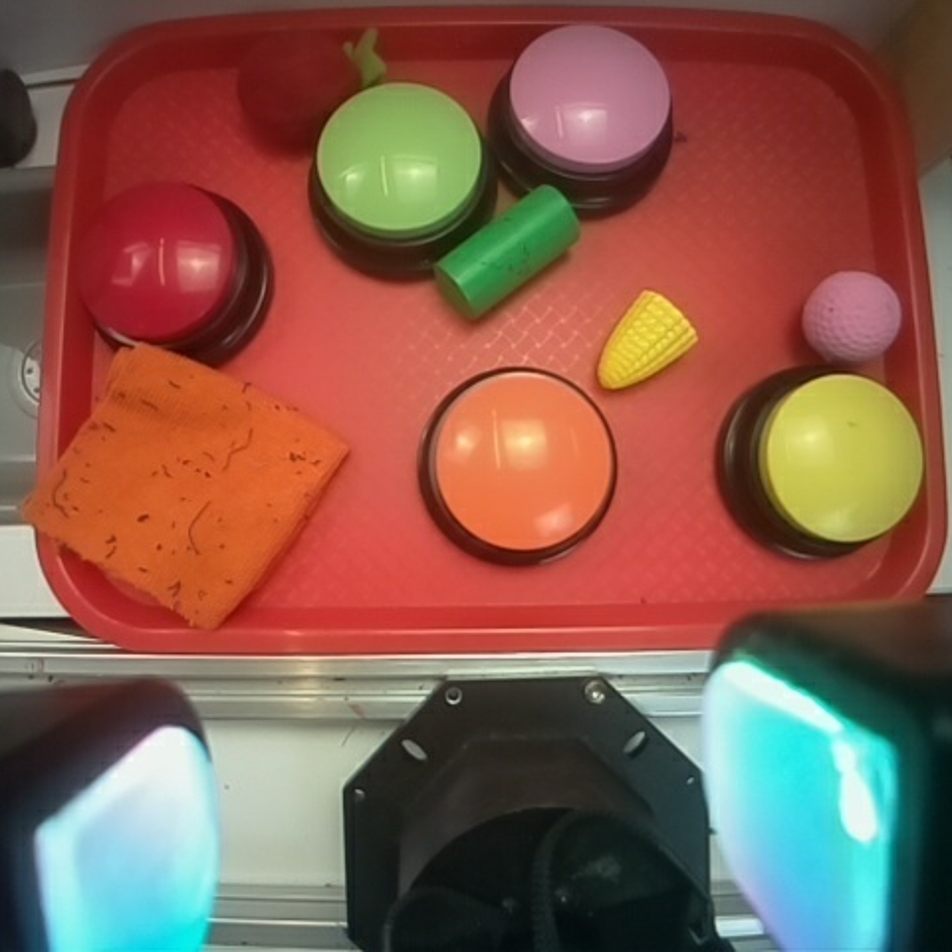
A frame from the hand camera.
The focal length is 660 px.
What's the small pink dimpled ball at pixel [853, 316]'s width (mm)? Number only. 42
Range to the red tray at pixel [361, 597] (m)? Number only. 0.307
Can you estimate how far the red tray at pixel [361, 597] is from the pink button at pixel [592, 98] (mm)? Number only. 245
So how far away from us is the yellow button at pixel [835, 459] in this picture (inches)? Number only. 10.5
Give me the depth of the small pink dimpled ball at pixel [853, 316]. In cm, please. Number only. 27.3
